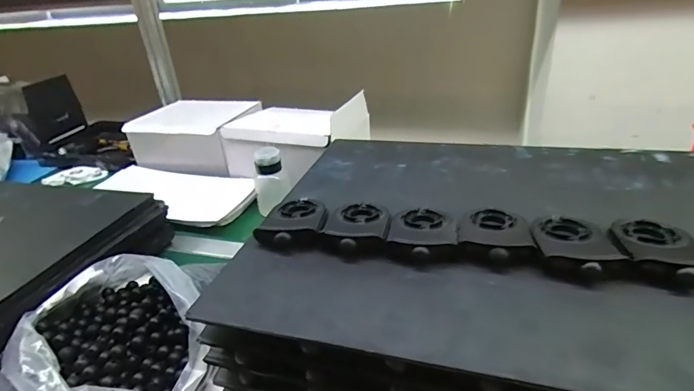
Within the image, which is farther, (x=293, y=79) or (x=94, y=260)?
(x=293, y=79)

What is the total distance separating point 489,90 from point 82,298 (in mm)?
1564

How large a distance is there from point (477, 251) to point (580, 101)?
96.4 centimetres

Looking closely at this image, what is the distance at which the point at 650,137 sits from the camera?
3.519 ft

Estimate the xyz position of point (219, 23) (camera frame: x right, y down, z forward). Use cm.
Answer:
(-37.5, -50.5, 118.1)

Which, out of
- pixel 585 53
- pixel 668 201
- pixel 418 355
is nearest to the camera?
pixel 418 355

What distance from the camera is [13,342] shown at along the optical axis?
16.62 inches

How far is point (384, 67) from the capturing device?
64.28 inches

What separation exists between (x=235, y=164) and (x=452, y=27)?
1.116 metres

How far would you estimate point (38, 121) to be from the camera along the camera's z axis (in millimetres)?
996

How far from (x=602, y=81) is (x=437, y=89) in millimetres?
708

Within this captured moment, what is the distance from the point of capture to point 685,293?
28.0 centimetres

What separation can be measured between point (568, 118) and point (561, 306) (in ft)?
3.257

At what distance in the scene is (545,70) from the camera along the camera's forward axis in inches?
43.92

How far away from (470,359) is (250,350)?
7.39 inches

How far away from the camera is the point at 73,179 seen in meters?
0.927

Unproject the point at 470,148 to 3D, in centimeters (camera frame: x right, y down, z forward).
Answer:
(16.4, -6.3, 53.2)

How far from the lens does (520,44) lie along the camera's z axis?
1533 mm

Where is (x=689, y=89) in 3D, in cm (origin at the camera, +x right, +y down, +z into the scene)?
(86.5, -26.7, 101.5)

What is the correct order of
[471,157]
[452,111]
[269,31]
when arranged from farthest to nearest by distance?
1. [452,111]
2. [269,31]
3. [471,157]

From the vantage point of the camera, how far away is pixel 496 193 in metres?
0.409

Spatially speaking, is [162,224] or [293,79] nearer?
[162,224]

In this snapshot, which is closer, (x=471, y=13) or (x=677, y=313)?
(x=677, y=313)
